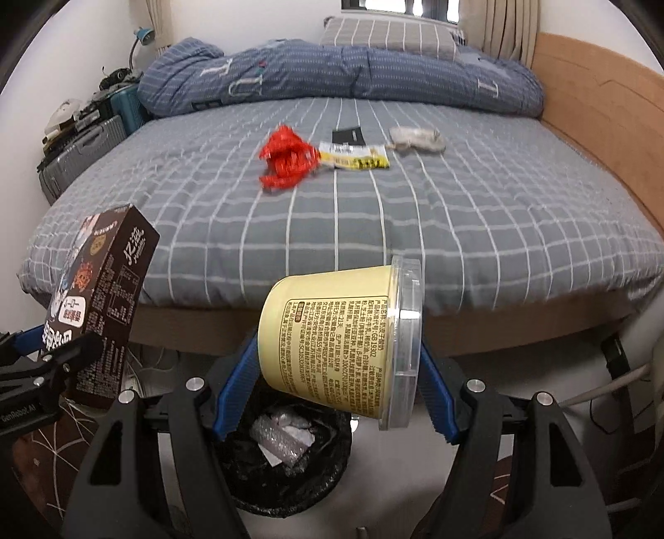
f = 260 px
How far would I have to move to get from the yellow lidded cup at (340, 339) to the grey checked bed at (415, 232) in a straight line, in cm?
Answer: 20.1
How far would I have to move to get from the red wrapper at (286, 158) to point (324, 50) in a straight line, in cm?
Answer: 73.8
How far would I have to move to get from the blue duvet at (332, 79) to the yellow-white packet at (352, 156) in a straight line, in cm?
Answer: 61.3
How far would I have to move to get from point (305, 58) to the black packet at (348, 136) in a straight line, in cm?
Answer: 56.9
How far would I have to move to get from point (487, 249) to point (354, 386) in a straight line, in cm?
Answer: 24.8
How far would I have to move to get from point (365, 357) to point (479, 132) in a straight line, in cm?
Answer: 74.8
